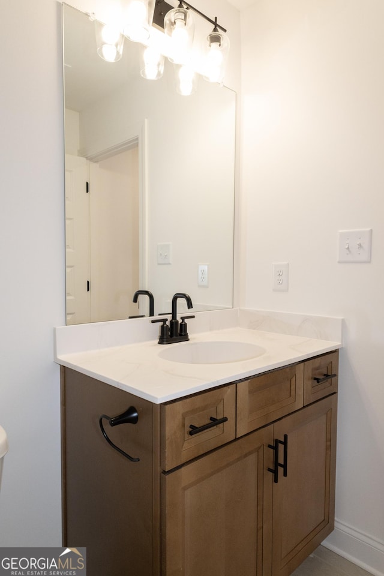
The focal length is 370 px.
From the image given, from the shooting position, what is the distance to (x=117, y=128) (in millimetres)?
1370

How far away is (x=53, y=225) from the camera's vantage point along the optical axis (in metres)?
1.20

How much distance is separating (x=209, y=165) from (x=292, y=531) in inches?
58.2

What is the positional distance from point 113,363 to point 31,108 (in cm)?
81

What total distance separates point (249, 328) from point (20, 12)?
144cm

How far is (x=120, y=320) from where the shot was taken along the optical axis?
4.49ft

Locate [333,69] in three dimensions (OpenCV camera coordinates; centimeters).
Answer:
(55, -84, 145)

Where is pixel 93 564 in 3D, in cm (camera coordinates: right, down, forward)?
(-30, 83, 112)

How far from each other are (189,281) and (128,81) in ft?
2.67

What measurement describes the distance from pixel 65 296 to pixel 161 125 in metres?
0.81

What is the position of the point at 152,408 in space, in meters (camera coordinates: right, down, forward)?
(-0.09, 0.28, 0.86)

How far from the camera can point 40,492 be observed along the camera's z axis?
3.92ft

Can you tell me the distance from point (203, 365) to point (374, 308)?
706mm

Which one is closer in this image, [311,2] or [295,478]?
[295,478]

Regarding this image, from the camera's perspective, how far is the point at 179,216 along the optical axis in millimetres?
1625

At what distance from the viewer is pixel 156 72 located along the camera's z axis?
1463 mm

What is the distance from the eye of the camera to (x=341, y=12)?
55.7 inches

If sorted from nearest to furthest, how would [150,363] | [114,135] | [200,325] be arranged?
[150,363] < [114,135] < [200,325]

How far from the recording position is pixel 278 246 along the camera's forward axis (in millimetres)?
1669

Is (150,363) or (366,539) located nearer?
(150,363)

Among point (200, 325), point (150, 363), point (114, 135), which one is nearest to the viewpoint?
point (150, 363)

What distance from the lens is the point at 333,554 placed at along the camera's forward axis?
1.48 metres

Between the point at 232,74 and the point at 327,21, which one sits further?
the point at 232,74
